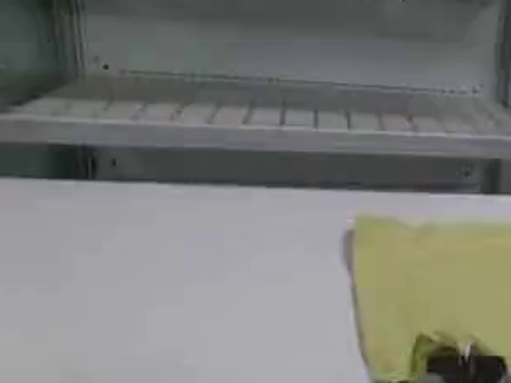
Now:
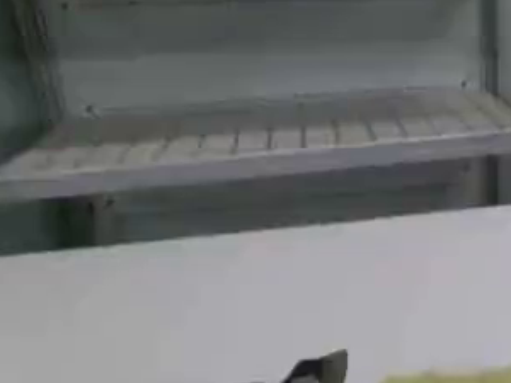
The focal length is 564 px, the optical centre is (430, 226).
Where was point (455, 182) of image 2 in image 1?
[457, 185]
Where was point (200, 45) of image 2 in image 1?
[224, 19]
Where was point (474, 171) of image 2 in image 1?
[475, 176]
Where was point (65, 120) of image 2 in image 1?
[82, 74]
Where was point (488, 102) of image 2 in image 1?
[497, 111]
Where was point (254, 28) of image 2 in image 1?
[279, 10]
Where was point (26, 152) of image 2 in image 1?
[41, 98]
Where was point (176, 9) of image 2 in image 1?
out of view
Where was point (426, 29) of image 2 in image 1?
[445, 34]
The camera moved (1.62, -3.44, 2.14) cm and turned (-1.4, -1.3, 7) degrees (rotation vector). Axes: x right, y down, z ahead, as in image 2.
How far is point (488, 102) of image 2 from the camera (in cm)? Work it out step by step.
Same point in image 1: (497, 111)
Lens distortion: small
Without the rotation = (497, 111) rotated by (1.4, 1.3, -7) degrees = (495, 88)
Disparity in y = 88 − 102 = -14 px
Pixels from centre = 88 − 226 = -138 px
Depth = (focal length × move down − pixels from centre × move ahead) / disparity = (564 × (-3.44) − (-138) × 2.14) / (-14) = (-1940.16 − (-295.32)) / (-14) = -1644.84 / (-14) = 117.5 cm
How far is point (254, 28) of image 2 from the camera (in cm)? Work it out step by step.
Same point in image 1: (279, 10)
Lens distortion: small
Without the rotation = (279, 10) rotated by (1.4, 1.3, -7) degrees = (265, 15)
Disparity in y = 15 − 28 = -13 px
Pixels from centre = 15 − 226 = -211 px
Depth = (focal length × move down − pixels from centre × move ahead) / disparity = (564 × (-3.44) − (-211) × 2.14) / (-13) = (-1940.16 − (-451.54)) / (-13) = -1488.62 / (-13) = 114.5 cm
